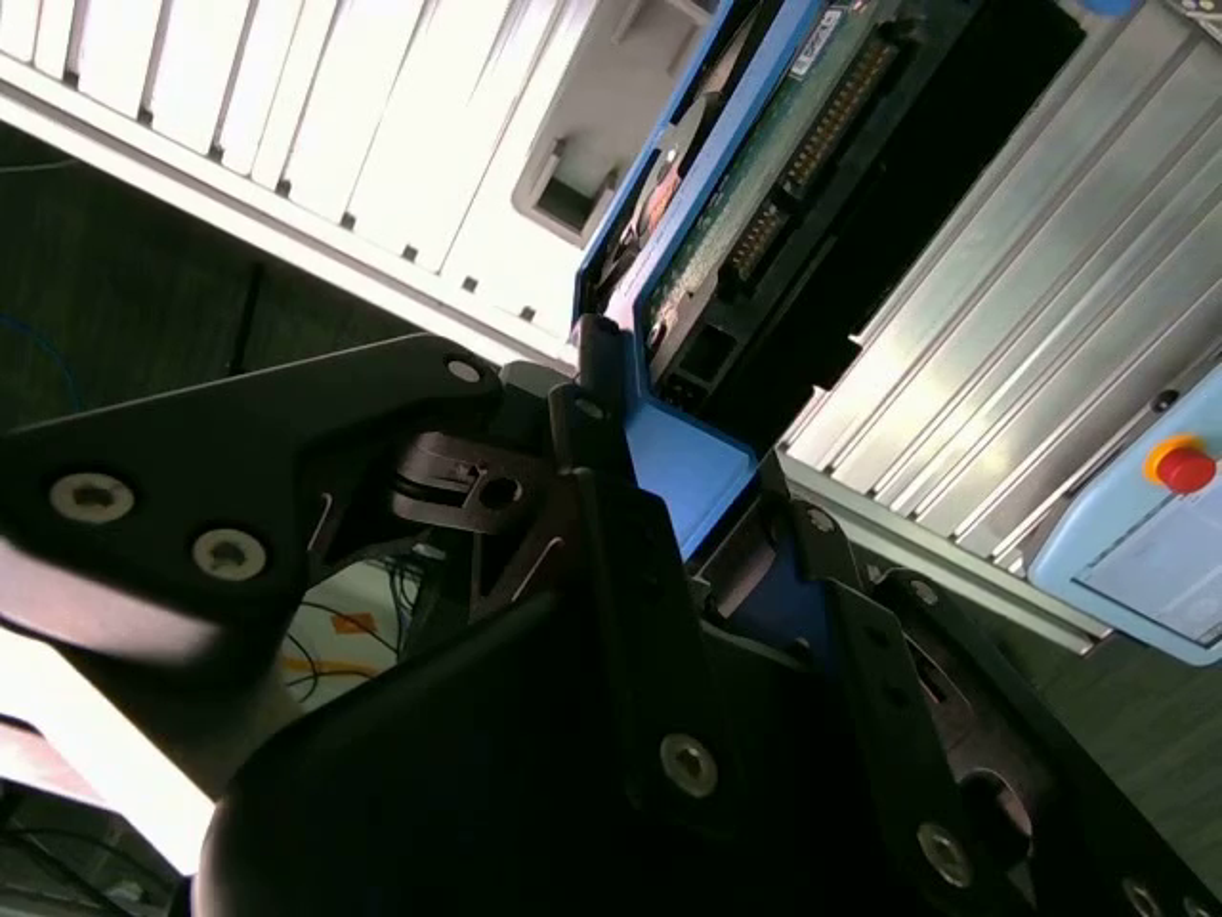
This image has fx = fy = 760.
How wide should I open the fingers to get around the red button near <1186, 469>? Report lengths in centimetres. Roughly 2.9 cm
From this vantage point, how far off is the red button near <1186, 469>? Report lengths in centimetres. Roughly 46.4 cm
